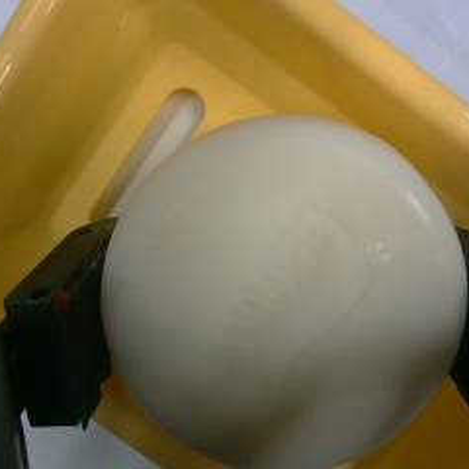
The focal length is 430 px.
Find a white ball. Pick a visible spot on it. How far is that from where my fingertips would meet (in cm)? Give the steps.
Where the fingertips would meet: pixel (266, 262), depth ≈ 11.4 cm
White ball: pixel (284, 294), depth ≈ 6.8 cm
Forward = object depth - fingertip depth = 6.8 - 11.4 = -4.6 cm
Right of the fingertips ≈ -0.1 cm
Down from the fingertips ≈ 0.2 cm
Distance = √(forward² + right² + down²) = √((-4.6)² + (-0.1)² + 0.2²) = 4.6 cm
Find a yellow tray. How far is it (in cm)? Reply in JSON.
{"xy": [90, 61], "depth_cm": 9.6}
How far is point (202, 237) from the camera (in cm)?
7.0
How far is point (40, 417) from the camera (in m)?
0.07
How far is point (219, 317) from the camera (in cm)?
7.0
